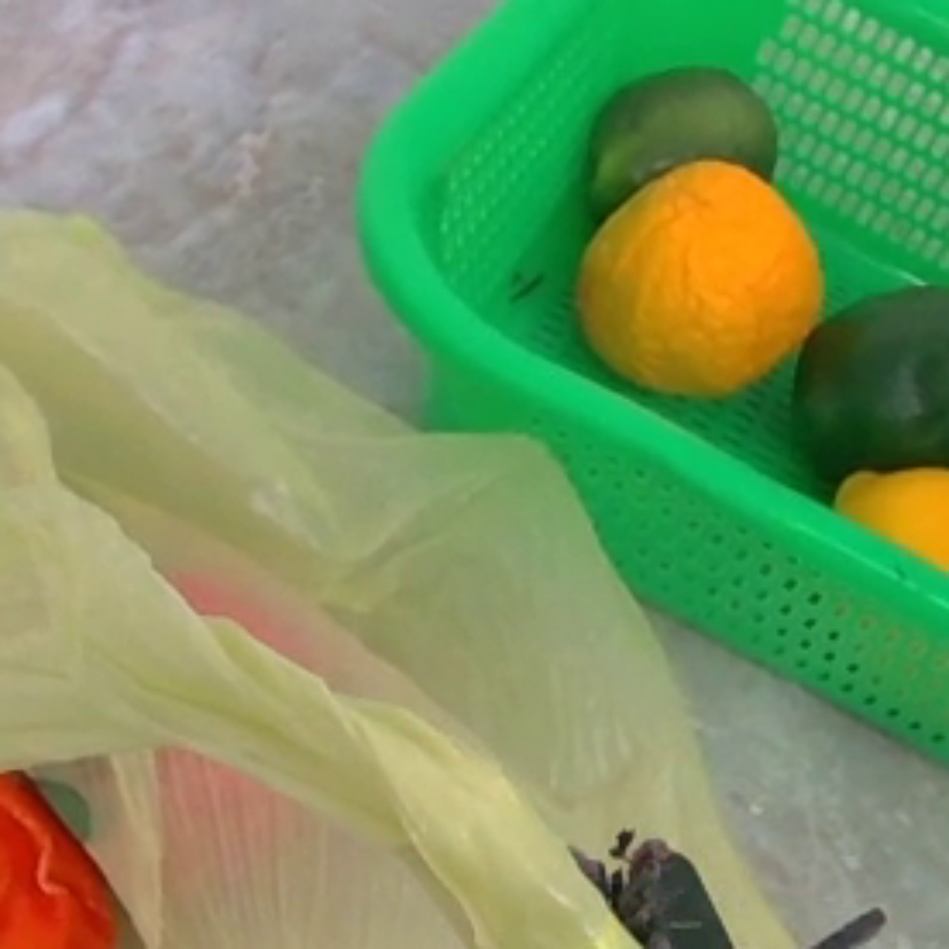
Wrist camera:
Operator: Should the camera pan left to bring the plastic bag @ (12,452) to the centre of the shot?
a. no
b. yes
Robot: b.
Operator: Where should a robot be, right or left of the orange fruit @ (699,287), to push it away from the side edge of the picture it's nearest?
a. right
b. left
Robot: a.
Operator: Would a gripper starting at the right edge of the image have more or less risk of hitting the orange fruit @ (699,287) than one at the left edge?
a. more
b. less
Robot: a.
